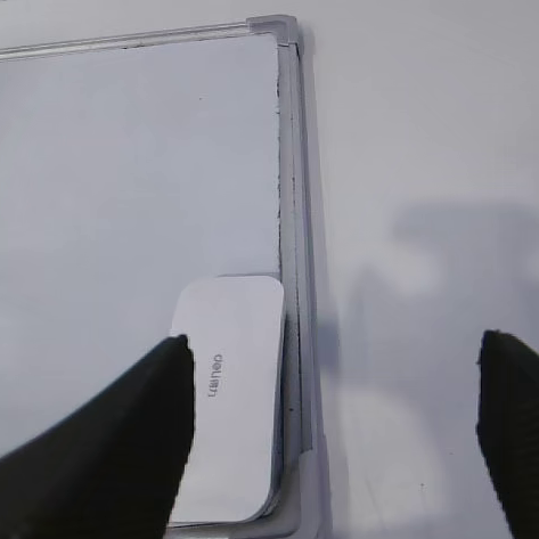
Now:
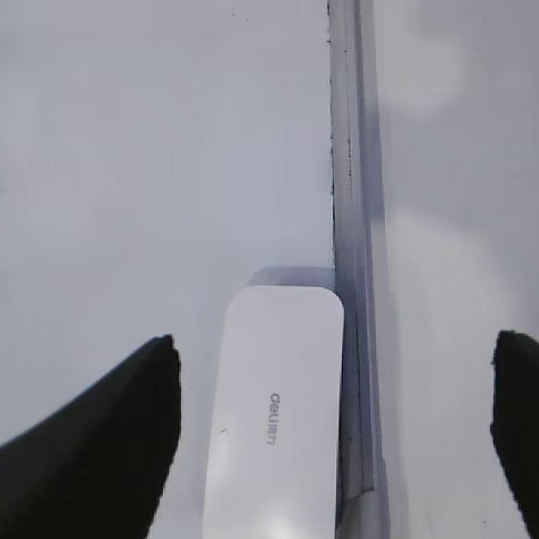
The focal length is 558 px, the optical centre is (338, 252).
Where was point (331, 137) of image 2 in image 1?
[278, 176]
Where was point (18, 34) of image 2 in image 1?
[15, 118]
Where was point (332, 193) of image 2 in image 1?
[278, 216]
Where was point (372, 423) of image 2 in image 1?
[312, 399]
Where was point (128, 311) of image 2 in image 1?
[86, 320]
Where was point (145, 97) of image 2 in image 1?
[120, 157]
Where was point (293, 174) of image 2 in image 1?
[244, 204]
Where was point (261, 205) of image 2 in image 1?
[215, 228]
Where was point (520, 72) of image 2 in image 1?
[433, 131]
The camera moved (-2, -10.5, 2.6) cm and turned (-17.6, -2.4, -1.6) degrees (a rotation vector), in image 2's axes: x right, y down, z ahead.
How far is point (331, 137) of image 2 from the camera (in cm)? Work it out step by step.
Match in image 1: (278, 176)
Lens distortion: small
With the camera's turn undone = (278, 176) rotated by (17.6, 2.4, 1.6) degrees = (302, -13)
Shift in y = -13 - 137 = -150 px
Pixels from centre = -13 - 252 = -265 px
Depth = (focal length * move down - pixels from centre * move ahead) / shift = (558 * (-10.5) - (-265) * 2.6) / (-150) = (-5859 - (-689)) / (-150) = -5170 / (-150) = 34.5 cm
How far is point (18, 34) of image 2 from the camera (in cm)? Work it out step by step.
Match in image 1: (15, 118)
Lens distortion: small
With the camera's turn undone = (15, 118) rotated by (17.6, 2.4, 1.6) degrees = (11, -89)
Shift in y = -89 - 34 = -123 px
Pixels from centre = -89 - 252 = -341 px
Depth = (focal length * move down - pixels from centre * move ahead) / shift = (558 * (-10.5) - (-341) * 2.6) / (-123) = (-5859 - (-886.6)) / (-123) = -4972.4 / (-123) = 40.4 cm
